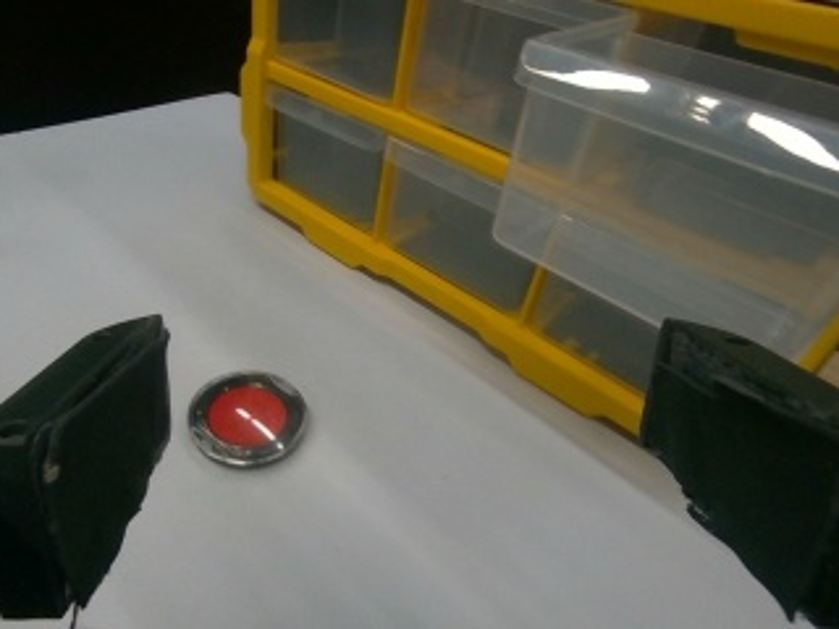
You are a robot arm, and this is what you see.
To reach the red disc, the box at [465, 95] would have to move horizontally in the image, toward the left.
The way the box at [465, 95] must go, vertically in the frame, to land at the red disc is down.
